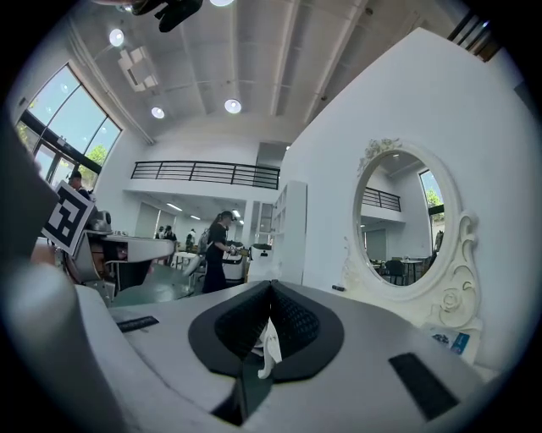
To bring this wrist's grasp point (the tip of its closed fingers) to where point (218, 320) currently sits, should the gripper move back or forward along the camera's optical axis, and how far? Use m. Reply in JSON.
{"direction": "back", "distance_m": 0.056}

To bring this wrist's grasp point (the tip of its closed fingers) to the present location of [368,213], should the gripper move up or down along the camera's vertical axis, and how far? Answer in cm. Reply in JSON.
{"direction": "up", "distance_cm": 6.4}

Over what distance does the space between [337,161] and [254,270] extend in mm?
1458

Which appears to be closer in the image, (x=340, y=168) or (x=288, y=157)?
(x=340, y=168)

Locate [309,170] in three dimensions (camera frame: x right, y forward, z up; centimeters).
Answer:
(48.5, 153.0, 57.5)

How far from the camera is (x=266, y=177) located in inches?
165.88

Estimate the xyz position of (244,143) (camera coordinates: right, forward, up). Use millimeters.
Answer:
(-1021, 4418, 2756)

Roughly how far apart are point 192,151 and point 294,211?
4744 millimetres

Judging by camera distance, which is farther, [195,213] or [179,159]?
[195,213]

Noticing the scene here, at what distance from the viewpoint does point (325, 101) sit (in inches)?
139.47

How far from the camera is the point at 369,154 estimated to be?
506 millimetres

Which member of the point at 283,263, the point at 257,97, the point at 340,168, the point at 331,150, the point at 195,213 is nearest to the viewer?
the point at 340,168

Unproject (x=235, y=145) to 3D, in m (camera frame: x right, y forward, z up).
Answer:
(-1.357, 4.334, 2.655)

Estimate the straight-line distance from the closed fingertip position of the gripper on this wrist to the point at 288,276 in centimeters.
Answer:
135.0

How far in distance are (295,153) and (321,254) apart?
201.9 centimetres

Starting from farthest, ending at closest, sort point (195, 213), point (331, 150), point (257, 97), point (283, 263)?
point (195, 213) → point (257, 97) → point (283, 263) → point (331, 150)

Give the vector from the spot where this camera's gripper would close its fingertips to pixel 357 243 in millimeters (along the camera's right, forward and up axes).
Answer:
(461, 481, -92)

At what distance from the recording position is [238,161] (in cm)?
421.0

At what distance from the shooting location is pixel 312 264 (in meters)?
1.158

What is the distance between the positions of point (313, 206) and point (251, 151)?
4007mm

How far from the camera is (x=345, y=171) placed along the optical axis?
81.0 centimetres

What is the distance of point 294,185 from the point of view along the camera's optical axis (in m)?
1.534

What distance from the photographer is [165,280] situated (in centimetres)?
230.6

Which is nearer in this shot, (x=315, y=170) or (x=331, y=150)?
(x=331, y=150)

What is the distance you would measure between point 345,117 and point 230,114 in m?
5.406

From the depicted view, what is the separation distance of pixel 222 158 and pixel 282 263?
422.2 cm

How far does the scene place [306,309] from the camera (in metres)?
0.062
